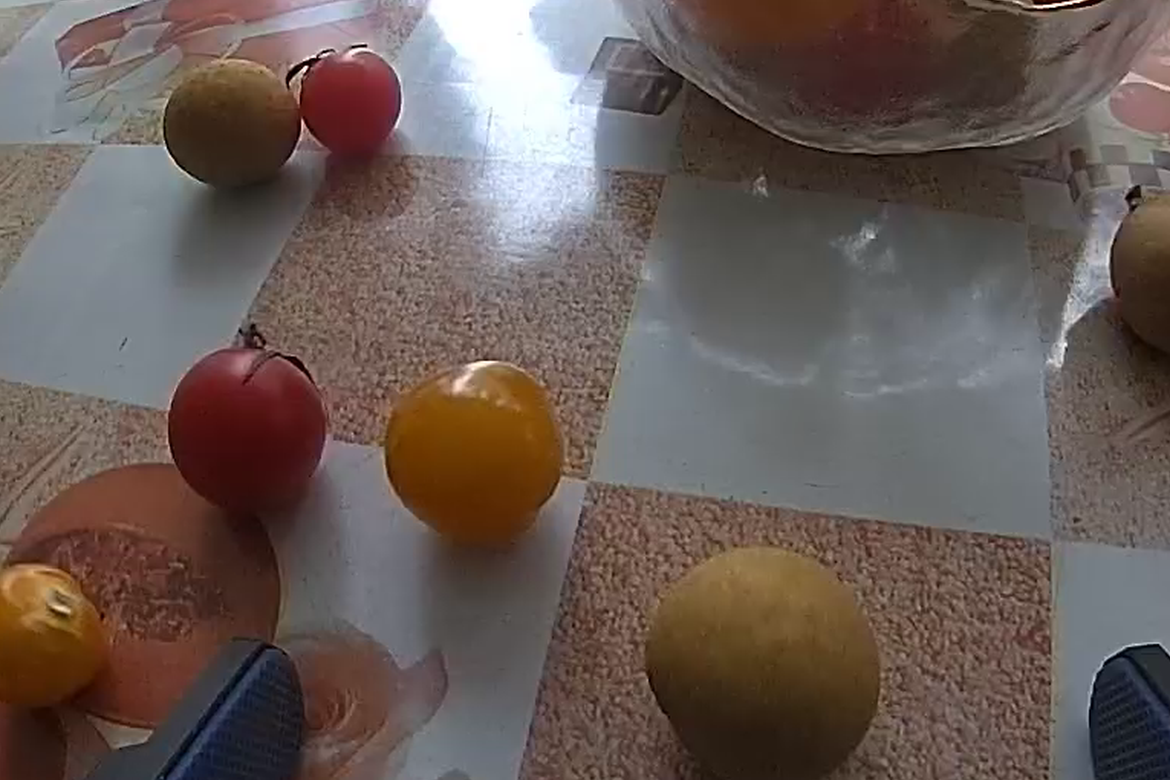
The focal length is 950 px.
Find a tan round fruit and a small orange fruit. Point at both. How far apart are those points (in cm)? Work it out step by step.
Tan round fruit: pixel (762, 666), depth ≈ 9.3 cm
Small orange fruit: pixel (37, 632), depth ≈ 10.2 cm
Gap in the image plane ≈ 9.6 cm
Depth gap = 10.2 - 9.3 = 0.9 cm
Total distance = √(gap in the image plane² + depth gap²) = √(9.6² + 0.9²) = 9.6 cm
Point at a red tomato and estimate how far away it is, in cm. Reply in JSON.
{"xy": [248, 425], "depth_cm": 11.6}
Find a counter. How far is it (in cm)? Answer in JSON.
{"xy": [835, 312], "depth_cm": 15.1}
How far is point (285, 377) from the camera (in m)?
0.12
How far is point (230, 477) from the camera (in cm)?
11.8
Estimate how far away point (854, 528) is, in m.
0.13
